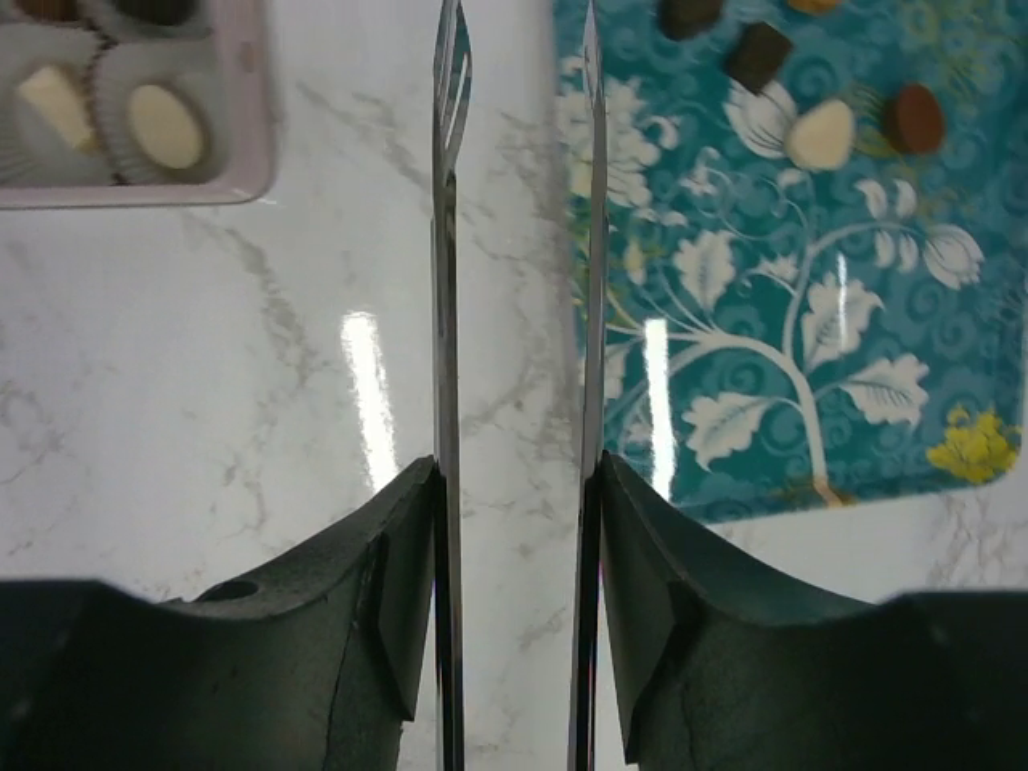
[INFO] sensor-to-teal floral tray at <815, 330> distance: 0.36 meters
